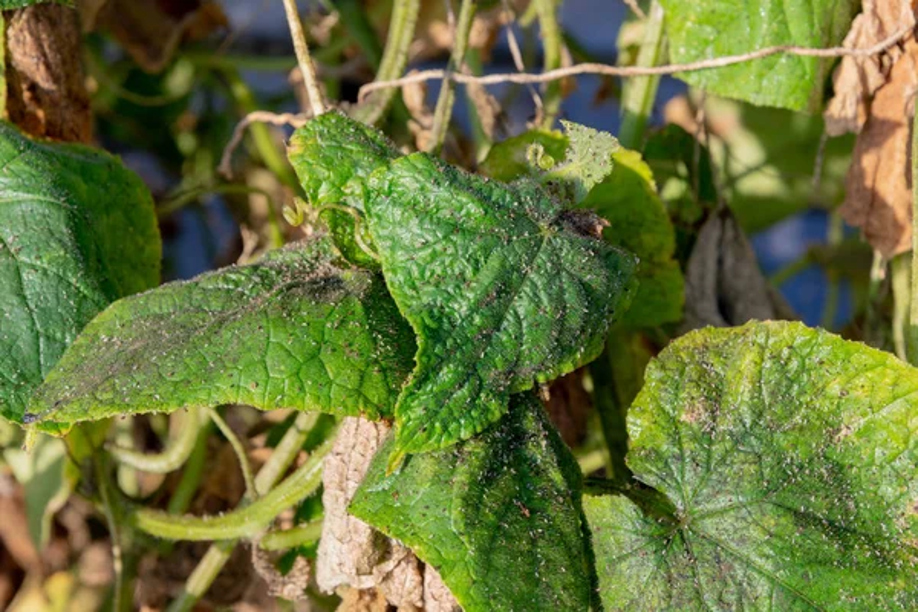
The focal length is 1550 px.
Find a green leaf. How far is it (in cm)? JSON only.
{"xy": [239, 345], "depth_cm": 44.1}
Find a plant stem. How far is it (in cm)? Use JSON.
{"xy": [239, 516], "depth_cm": 53.2}
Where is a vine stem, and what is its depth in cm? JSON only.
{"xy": [635, 68], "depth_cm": 53.6}
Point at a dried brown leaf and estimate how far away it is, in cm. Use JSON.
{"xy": [357, 536], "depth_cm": 47.0}
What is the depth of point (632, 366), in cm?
57.1
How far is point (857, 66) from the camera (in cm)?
52.7
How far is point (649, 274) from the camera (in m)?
0.534
